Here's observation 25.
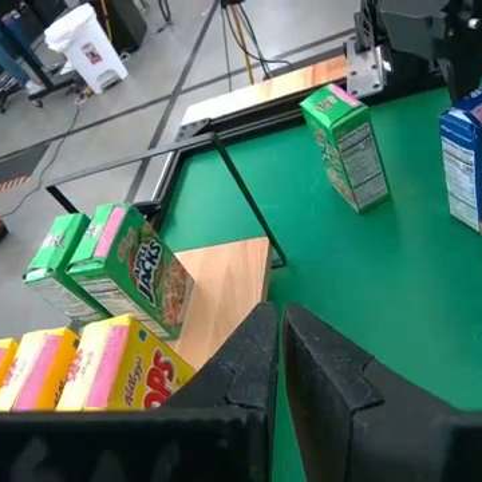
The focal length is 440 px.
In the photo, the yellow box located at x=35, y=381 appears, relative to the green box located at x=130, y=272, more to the left.
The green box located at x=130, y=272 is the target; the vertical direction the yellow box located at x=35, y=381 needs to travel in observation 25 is up.
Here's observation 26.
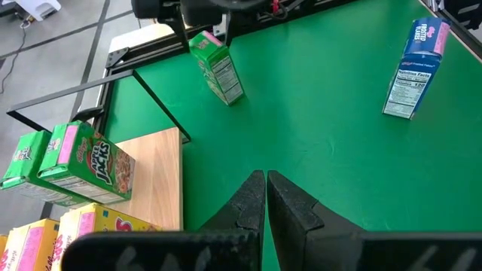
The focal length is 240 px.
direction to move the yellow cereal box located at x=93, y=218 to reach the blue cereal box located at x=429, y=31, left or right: right
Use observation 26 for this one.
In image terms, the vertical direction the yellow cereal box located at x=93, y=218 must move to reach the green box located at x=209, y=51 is up.
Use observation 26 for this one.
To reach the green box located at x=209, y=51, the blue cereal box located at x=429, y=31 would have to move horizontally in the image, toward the left.
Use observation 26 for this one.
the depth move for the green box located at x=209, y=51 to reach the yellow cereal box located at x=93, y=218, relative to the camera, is closer
